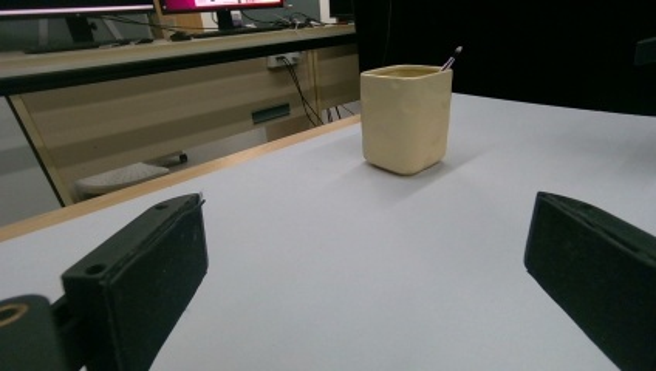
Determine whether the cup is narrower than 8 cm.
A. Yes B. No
B.
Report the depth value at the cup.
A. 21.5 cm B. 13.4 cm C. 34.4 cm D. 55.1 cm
C.
